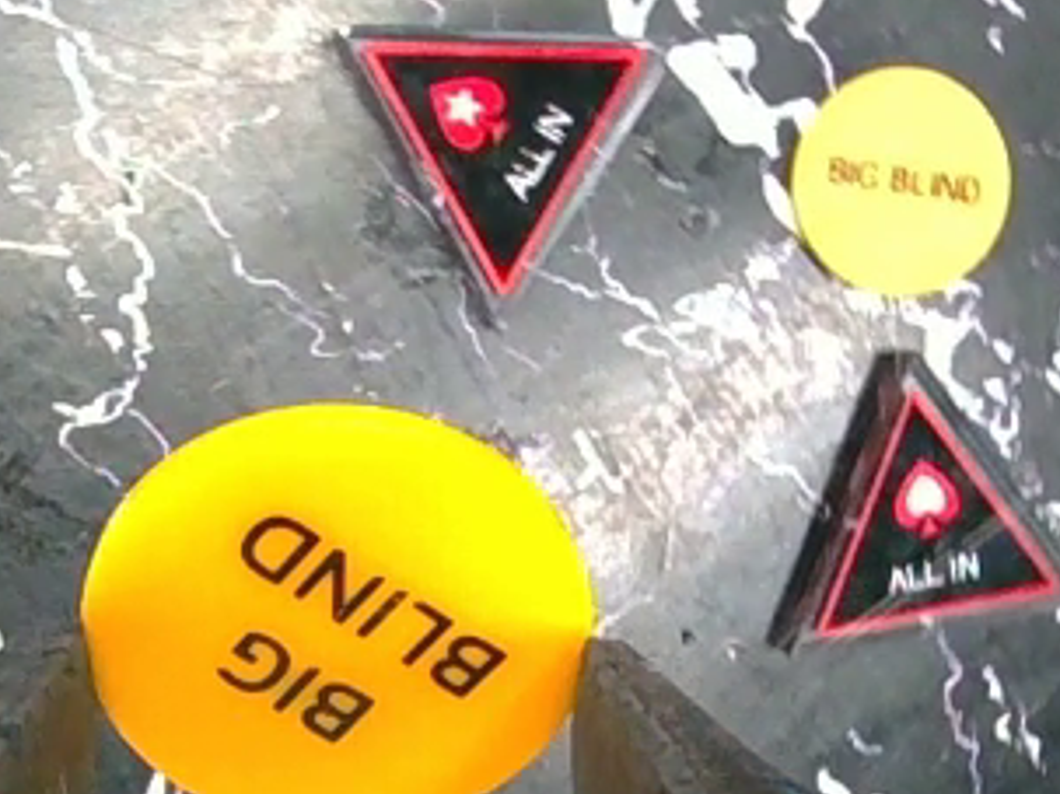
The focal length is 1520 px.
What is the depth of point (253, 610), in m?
0.142
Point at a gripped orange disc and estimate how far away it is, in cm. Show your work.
Position in the image: (334, 620)
Opposite edges: (78, 617), (596, 617)
Apparent span = 596 - 78 = 518 px
Physical span ≈ 4.9 cm
Depth = focal length * physical span / apparent span = 1520 * 4.9 / 518 = 14.4 cm
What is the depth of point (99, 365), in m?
0.313
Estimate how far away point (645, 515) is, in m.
0.327
